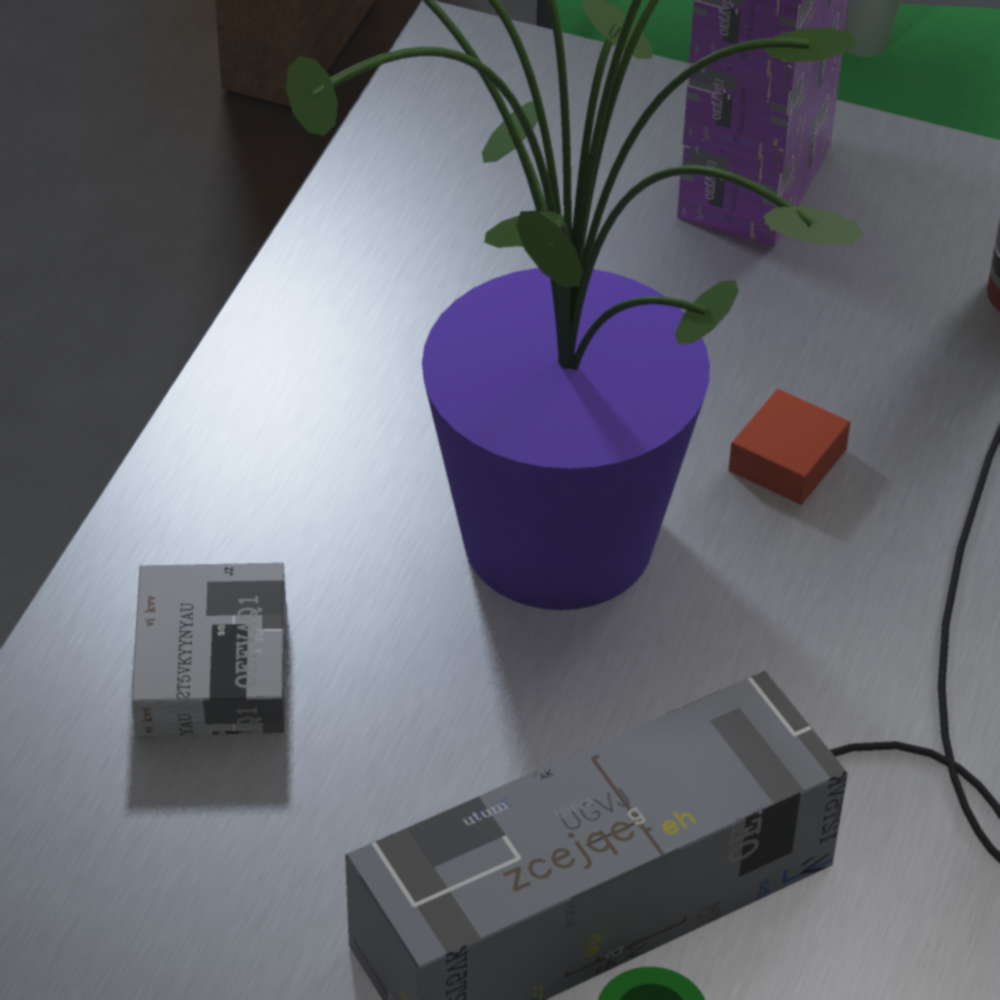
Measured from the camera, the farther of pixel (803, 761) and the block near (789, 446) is the block near (789, 446).
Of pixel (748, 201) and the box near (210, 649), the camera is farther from pixel (748, 201).
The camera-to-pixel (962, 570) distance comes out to 1.50 m.
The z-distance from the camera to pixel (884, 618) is 1.48 m.
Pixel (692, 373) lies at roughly 1.42 m from the camera.
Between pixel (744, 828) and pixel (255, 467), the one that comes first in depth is pixel (744, 828).
